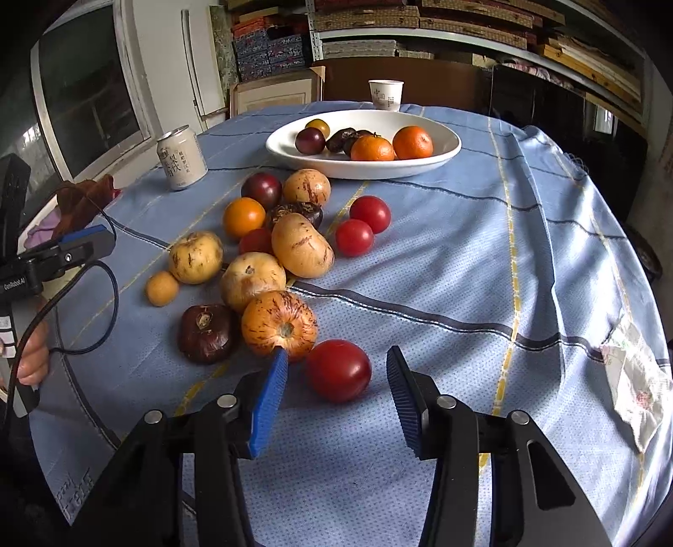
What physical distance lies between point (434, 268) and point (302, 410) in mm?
127

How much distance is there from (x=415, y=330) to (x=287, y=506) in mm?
119

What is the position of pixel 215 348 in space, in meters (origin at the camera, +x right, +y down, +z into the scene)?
(-0.068, 0.034, 0.130)

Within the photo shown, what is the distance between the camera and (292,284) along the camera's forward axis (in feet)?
0.588

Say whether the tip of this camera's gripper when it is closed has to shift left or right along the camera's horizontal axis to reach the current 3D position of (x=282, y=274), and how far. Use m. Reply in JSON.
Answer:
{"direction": "left", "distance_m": 0.037}

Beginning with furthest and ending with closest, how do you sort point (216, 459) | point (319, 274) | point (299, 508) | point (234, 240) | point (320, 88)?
1. point (320, 88)
2. point (234, 240)
3. point (319, 274)
4. point (299, 508)
5. point (216, 459)

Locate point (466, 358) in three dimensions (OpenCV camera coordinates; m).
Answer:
(0.071, 0.039, 0.127)

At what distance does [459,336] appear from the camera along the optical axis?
0.139 meters

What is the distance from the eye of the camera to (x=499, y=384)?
11.6 cm

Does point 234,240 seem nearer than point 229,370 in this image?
No

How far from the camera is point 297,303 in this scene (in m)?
0.132

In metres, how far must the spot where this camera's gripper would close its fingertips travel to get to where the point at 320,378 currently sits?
0.020

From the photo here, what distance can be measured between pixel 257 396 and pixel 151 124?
5.362 ft

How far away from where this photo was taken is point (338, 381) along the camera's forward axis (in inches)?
4.33

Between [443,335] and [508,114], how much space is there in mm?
1244

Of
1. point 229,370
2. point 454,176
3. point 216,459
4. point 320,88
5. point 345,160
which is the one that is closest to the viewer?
point 216,459

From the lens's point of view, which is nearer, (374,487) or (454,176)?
(374,487)

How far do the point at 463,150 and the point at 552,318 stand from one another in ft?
1.010

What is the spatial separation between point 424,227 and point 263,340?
157mm

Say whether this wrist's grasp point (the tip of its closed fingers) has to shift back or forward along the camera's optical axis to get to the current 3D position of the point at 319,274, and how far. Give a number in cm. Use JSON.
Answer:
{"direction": "forward", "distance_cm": 3.9}

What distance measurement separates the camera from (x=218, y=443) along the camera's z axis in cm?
5.6

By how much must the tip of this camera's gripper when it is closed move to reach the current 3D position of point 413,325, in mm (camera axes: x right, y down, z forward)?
(44, -13, 21)

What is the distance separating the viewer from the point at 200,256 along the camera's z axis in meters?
0.166

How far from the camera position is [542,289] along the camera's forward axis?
151mm

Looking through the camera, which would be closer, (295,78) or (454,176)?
(454,176)

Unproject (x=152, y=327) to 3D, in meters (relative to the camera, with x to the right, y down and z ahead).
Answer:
(-0.139, 0.031, 0.156)

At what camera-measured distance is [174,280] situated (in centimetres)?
17.2
